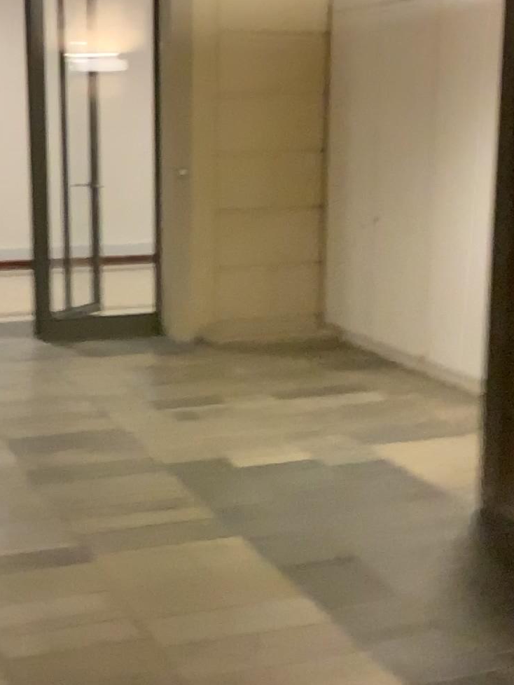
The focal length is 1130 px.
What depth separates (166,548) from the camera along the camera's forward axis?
13.4 ft

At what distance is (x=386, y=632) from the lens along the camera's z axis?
3.49 m

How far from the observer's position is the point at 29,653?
328cm

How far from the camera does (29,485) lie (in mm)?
4688
